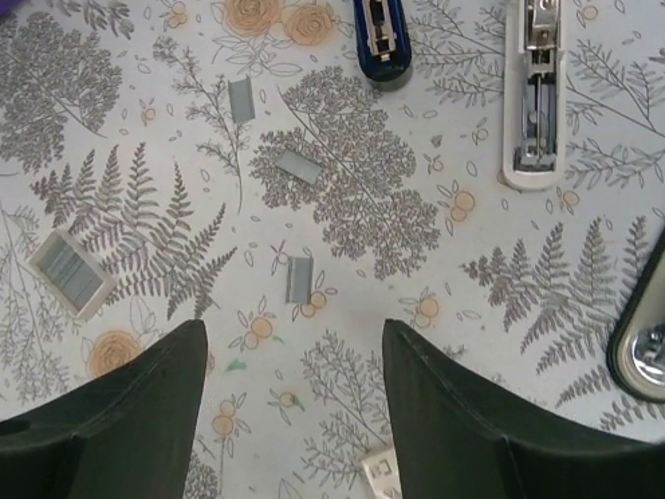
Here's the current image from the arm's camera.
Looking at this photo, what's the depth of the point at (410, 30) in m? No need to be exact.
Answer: 0.31
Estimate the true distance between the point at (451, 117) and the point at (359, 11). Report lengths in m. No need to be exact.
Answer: 0.07
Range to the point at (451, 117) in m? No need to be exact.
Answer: 0.30
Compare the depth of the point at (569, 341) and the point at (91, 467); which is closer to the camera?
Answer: point at (91, 467)
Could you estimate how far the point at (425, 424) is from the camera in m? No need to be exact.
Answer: 0.10
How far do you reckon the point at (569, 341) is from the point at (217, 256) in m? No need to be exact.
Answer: 0.20
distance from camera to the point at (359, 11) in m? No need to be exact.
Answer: 0.29
